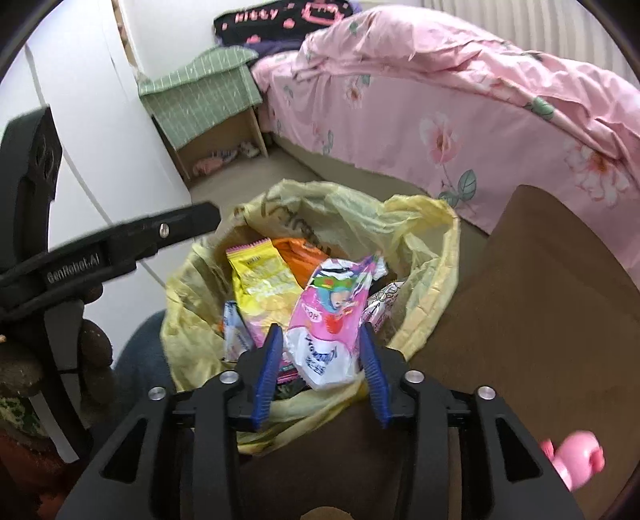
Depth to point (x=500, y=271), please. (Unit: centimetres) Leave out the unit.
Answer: 14.0
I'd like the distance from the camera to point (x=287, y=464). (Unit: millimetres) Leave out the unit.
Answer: 96
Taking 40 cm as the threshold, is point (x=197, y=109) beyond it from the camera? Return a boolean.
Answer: True
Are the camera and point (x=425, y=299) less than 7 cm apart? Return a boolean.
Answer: False
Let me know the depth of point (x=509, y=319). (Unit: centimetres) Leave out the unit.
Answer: 11.9
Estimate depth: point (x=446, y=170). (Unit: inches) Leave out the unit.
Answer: 16.7
